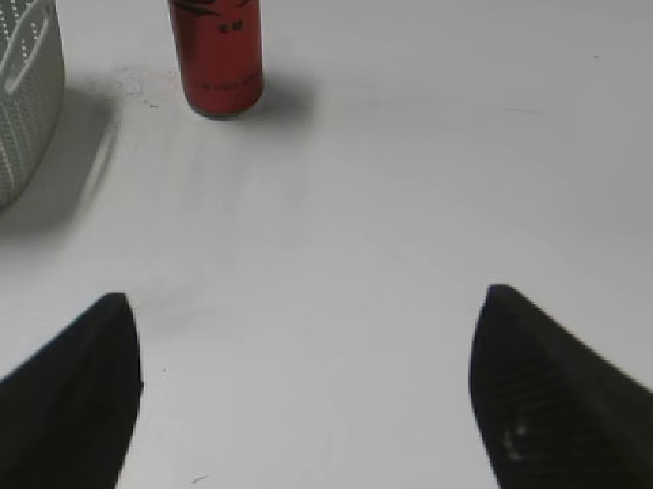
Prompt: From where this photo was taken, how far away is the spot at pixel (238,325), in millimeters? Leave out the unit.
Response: 348

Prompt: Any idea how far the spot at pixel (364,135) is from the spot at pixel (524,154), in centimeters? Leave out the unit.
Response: 10.2

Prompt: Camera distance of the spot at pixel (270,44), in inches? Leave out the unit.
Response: 18.9

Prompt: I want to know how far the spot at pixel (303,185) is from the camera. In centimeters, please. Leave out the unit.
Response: 40.2

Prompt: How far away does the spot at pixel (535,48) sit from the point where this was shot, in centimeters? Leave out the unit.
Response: 48.3

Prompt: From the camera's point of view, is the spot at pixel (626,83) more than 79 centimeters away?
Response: no

